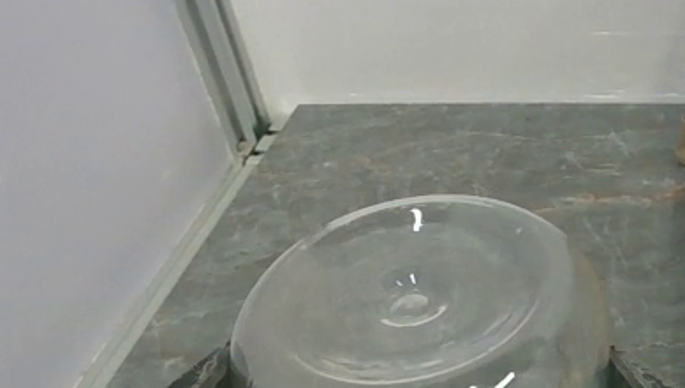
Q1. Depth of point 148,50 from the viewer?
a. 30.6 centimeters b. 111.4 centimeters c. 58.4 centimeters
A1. c.

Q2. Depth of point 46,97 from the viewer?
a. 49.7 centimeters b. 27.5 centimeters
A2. a.

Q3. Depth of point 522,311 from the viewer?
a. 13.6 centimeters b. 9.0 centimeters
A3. a.

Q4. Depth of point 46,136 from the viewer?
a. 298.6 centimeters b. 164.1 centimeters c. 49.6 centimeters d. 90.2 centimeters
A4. c.

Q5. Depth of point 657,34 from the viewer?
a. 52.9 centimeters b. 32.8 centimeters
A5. a.

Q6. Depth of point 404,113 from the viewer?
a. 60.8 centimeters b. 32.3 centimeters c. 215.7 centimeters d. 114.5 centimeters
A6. a.

